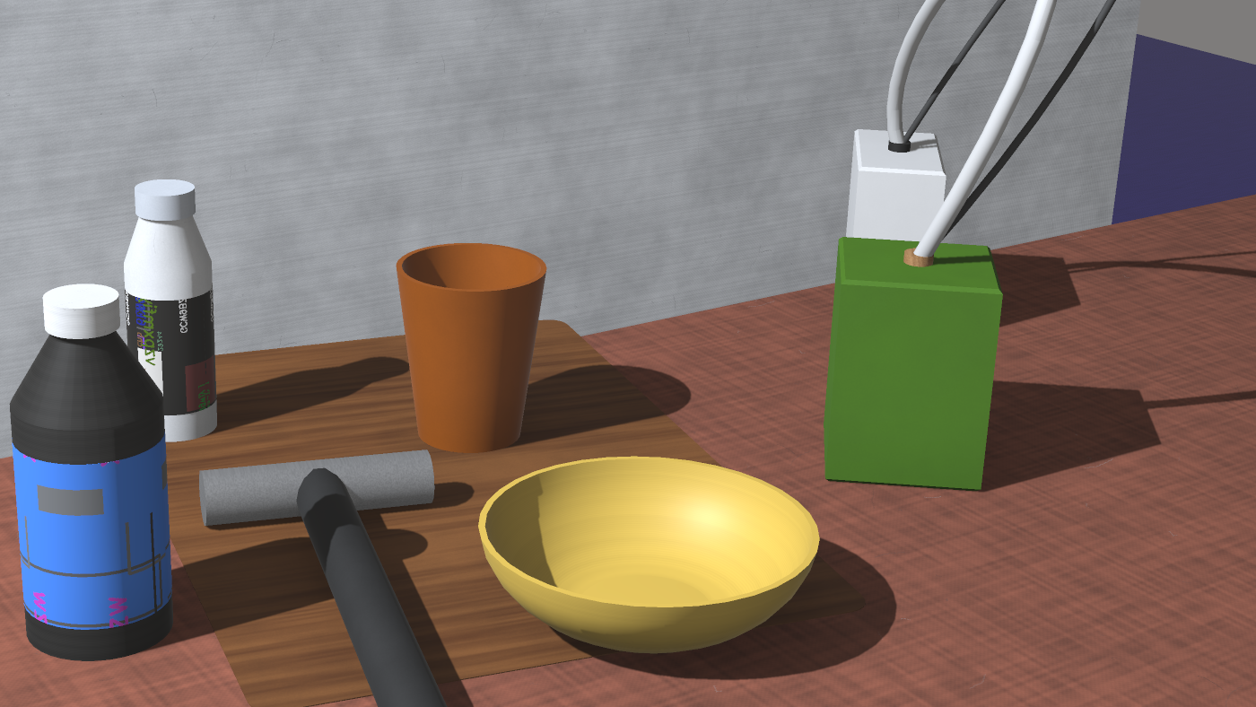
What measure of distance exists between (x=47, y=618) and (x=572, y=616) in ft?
0.721

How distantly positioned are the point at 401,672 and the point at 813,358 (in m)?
0.475

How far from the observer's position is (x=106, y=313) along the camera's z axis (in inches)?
32.63

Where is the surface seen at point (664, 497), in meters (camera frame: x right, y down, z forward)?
(0.017, 0.068, 0.970)

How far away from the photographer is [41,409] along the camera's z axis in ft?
2.712

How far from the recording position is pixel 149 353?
1.055 m

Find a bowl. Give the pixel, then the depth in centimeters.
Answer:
[648,551], 95.9 centimeters

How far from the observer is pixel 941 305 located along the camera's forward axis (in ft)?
3.348

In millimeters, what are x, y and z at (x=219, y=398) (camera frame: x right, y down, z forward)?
(-225, 25, 1129)

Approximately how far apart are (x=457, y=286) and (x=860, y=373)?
22.5 centimetres

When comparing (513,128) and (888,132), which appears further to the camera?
(513,128)

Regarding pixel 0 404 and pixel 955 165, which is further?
pixel 955 165

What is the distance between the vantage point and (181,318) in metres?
1.050

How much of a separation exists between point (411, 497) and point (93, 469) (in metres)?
0.205

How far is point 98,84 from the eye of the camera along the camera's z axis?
1385mm

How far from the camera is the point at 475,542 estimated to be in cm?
97.8

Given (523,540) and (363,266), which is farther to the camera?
(363,266)

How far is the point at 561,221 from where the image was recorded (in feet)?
5.414
